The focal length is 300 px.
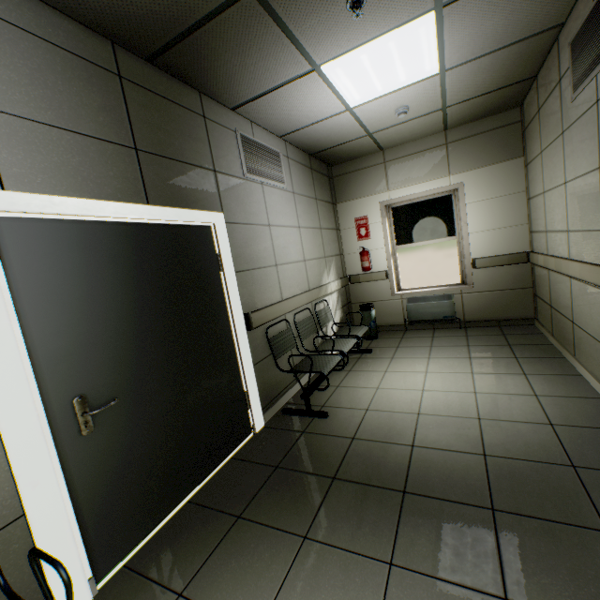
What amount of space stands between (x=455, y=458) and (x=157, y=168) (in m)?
3.12

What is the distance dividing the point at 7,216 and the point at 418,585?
2.70 meters

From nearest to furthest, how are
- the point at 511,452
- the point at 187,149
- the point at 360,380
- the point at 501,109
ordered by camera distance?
the point at 511,452 → the point at 187,149 → the point at 360,380 → the point at 501,109

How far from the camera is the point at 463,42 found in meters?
2.69

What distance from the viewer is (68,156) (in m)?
1.76

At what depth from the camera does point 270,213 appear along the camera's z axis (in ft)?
12.1

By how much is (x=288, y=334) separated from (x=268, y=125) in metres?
2.54

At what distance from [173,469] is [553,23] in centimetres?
484

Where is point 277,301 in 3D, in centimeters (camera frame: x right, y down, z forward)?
(-28, 2, 364)

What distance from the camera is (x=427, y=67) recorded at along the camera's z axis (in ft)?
9.74

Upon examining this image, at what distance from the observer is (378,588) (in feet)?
4.78

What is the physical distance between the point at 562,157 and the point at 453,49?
60.9 inches

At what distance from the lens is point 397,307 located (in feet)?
18.8

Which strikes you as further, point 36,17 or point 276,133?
point 276,133

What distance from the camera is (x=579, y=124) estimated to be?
260cm

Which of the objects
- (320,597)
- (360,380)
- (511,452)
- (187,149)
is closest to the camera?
(320,597)

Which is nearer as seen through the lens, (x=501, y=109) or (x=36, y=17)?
(x=36, y=17)

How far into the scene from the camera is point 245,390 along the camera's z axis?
2.96 m

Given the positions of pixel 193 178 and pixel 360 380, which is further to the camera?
pixel 360 380

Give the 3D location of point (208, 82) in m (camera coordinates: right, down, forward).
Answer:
(-0.80, -1.91, 2.63)

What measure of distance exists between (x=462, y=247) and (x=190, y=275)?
460 centimetres

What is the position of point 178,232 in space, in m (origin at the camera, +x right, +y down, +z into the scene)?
(-0.97, -0.54, 2.40)

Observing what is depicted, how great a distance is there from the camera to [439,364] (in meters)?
3.93
